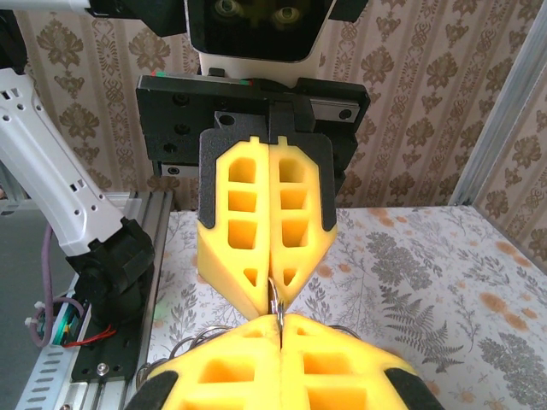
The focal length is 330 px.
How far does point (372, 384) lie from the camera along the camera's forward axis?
5.9 cm

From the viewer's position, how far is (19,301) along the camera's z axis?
47.6 centimetres

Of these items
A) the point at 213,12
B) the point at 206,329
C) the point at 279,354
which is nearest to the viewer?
the point at 279,354

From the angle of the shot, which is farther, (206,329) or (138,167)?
(138,167)

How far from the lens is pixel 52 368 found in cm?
40.3

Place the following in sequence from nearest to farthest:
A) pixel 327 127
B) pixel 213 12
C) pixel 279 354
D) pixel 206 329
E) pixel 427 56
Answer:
pixel 279 354 → pixel 213 12 → pixel 327 127 → pixel 206 329 → pixel 427 56

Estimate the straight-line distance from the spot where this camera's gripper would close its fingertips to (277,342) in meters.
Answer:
0.02

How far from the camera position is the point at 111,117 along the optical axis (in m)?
0.63

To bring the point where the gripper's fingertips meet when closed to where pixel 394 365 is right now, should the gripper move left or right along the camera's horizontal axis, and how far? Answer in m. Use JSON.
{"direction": "right", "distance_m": 0.022}

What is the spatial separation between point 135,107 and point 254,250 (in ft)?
1.98

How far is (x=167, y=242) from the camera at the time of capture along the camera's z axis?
606 millimetres

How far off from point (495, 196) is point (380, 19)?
1.641ft

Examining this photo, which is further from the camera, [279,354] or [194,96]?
[194,96]

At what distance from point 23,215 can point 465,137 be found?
0.95m

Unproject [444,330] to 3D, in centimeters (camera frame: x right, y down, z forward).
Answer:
(25.5, 19.2, 50.2)

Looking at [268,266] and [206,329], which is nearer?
[268,266]

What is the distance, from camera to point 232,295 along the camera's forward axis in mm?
120

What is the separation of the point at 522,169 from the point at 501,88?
0.601ft

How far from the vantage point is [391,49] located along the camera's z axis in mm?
637

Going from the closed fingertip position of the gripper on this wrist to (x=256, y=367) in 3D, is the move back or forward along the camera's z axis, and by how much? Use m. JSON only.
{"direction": "back", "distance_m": 0.027}

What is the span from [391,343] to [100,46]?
2.174ft

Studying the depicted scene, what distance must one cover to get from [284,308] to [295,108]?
0.08 meters

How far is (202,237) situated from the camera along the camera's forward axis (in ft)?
0.37

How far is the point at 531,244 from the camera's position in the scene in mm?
704

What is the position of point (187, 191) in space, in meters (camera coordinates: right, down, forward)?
(-0.197, -0.029, 0.745)

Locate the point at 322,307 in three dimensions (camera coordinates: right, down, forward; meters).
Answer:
(0.072, 0.160, 0.517)

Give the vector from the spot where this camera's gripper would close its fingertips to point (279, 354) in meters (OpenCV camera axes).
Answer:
(0.000, -0.004, -0.023)
